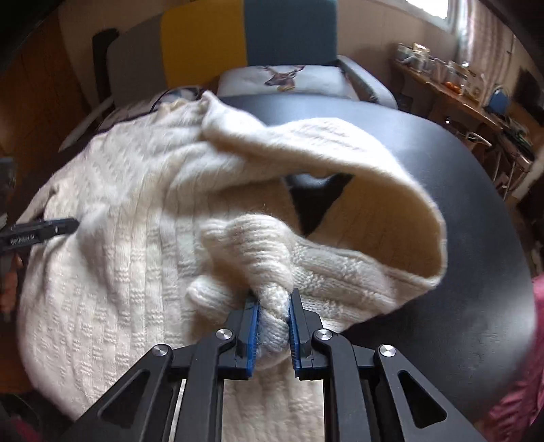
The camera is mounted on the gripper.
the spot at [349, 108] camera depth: 34.3 centimetres.
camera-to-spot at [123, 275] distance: 14.9 centimetres.
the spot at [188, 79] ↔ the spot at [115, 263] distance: 95.9 centimetres.
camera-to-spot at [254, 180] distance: 18.6 centimetres.
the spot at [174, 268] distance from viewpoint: 15.9 centimetres.
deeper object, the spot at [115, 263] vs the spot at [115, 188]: The spot at [115, 188].
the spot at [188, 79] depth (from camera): 71.1 centimetres.
